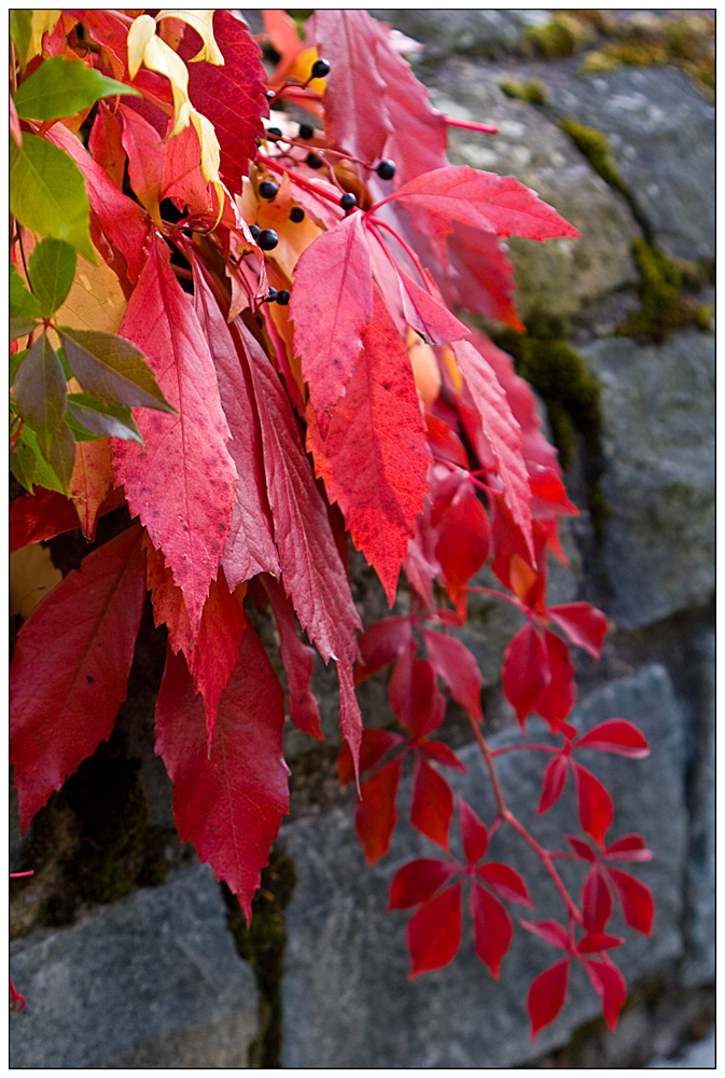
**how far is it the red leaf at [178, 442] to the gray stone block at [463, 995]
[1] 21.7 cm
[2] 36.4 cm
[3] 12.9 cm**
[2]

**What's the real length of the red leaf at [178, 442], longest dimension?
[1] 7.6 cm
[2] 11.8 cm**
[2]

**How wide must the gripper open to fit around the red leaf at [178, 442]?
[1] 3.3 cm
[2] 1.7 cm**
[1]

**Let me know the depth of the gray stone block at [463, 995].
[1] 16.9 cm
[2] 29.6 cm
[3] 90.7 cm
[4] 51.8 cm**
[4]

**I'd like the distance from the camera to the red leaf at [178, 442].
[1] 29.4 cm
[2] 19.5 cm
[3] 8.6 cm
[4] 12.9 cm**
[1]

